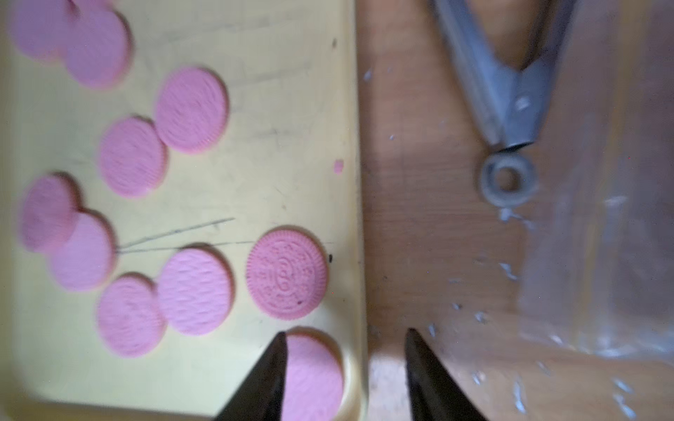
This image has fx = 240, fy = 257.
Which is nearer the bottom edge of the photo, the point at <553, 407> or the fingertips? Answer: the point at <553, 407>
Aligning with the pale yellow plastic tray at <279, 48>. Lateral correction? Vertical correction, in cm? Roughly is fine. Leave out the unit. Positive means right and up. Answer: (-3, +10)
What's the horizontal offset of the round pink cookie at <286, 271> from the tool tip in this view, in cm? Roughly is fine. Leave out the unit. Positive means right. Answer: -3
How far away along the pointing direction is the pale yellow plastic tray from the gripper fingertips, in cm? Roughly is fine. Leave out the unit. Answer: 8
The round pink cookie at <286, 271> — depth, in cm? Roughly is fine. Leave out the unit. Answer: 12
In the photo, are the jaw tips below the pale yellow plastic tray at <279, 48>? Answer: yes
